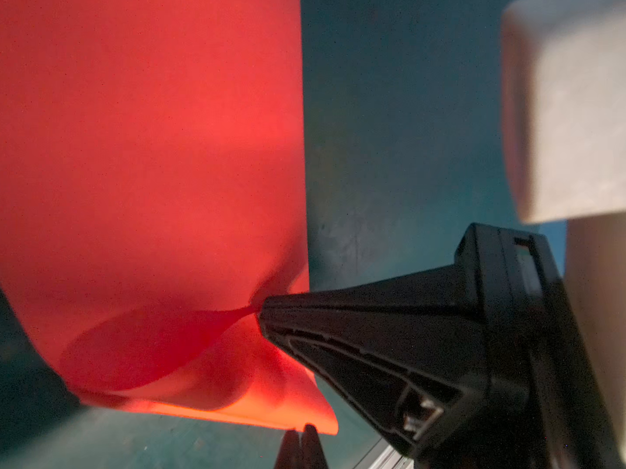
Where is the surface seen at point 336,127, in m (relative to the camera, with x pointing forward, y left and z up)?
(0.136, -0.010, 0.044)

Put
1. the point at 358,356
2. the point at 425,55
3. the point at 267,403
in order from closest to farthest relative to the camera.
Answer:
1. the point at 358,356
2. the point at 267,403
3. the point at 425,55

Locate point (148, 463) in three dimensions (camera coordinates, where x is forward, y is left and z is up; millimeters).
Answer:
(104, 63, -83)

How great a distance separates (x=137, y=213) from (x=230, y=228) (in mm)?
31

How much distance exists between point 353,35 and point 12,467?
0.18 m

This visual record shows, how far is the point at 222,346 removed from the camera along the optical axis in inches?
4.27

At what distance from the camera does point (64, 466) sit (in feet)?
0.28

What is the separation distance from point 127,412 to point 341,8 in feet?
0.53

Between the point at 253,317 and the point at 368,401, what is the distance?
53 mm

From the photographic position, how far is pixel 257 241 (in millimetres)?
117

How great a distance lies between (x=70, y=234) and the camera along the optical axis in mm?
75

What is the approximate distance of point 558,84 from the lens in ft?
0.14

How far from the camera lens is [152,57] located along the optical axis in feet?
0.26

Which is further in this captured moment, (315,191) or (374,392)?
(315,191)

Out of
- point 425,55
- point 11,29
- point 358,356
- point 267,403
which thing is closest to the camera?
point 11,29

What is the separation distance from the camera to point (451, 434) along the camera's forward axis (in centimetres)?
8.3

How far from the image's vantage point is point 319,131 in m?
0.13

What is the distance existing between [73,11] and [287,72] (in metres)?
0.06

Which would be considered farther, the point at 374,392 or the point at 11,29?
the point at 374,392

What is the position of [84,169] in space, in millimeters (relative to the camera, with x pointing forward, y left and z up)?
(75, 59, 15)

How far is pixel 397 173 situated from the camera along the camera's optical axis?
17.8cm

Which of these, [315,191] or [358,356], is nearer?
[358,356]

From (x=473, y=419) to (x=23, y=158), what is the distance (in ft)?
0.42
